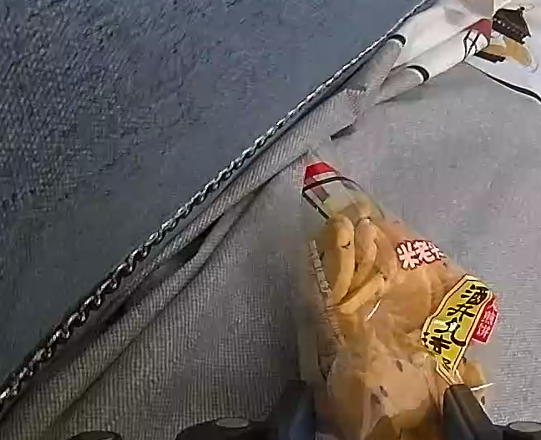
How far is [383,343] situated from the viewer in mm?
145

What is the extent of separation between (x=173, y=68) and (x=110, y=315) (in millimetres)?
93

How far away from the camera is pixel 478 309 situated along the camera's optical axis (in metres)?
0.16

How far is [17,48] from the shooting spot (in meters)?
0.07

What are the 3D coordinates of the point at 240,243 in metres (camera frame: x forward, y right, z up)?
(0.211, -0.010, -0.008)

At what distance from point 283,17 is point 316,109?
0.345ft

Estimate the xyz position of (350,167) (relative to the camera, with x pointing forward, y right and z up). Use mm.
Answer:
(248, 32, 21)

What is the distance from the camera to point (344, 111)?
0.797ft

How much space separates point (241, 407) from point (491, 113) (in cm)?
19.5

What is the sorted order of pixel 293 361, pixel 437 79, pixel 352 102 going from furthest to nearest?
pixel 437 79, pixel 352 102, pixel 293 361

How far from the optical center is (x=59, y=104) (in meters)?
0.09

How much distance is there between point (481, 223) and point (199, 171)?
13.9cm

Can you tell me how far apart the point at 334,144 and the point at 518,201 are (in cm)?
8.9

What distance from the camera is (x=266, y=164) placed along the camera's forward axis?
0.741 ft

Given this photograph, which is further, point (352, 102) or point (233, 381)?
point (352, 102)

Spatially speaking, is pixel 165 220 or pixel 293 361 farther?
pixel 293 361

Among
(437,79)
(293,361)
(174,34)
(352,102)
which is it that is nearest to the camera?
(174,34)

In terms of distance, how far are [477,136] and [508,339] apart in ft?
0.34

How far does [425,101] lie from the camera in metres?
0.28

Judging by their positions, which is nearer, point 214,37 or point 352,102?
point 214,37

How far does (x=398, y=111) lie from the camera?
27.3 centimetres

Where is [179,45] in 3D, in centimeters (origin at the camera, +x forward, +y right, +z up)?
(10.6, -1.7, 3.0)

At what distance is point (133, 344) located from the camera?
17.8cm
